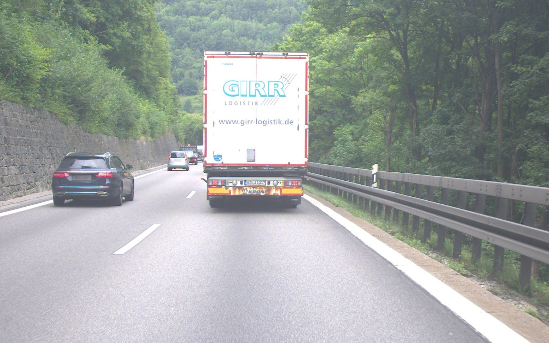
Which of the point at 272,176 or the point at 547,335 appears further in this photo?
the point at 272,176

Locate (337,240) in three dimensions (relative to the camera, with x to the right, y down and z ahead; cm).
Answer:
(111, 124, 1690)

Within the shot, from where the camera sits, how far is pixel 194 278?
11586 millimetres

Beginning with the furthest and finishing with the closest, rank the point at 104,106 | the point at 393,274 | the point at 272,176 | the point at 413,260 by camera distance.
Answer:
the point at 104,106 → the point at 272,176 → the point at 413,260 → the point at 393,274

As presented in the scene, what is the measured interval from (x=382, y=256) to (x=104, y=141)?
38.5 meters

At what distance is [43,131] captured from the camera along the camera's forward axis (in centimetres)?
3469

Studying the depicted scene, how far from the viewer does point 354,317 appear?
29.6 ft

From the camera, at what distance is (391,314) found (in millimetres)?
9098

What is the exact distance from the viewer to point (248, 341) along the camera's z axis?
785 cm

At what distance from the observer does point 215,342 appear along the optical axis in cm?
779

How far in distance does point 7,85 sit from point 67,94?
10.1 m

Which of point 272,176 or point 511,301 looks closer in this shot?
point 511,301

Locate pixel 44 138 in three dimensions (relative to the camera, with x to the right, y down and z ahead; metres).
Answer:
(-8.05, -1.04, 34.48)

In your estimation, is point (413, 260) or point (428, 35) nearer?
point (413, 260)

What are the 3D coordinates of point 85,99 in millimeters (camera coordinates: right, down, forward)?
(-8536, -3137, 44755)

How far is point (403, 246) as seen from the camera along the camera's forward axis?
1596cm

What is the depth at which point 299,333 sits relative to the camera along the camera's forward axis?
8.11 m

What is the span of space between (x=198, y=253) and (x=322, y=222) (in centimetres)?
700

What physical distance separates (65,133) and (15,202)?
39.6 feet

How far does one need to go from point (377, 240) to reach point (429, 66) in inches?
1071

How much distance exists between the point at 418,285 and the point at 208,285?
2.39 metres

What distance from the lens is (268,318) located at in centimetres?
897

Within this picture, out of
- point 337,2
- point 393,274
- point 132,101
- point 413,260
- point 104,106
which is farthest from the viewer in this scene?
point 132,101
